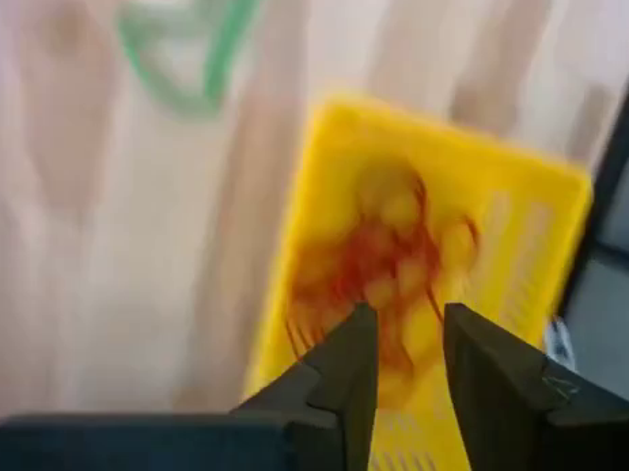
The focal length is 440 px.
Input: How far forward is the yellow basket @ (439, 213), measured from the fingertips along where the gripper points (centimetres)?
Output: 11.0
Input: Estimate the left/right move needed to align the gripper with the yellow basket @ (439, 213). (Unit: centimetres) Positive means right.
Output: +2.2
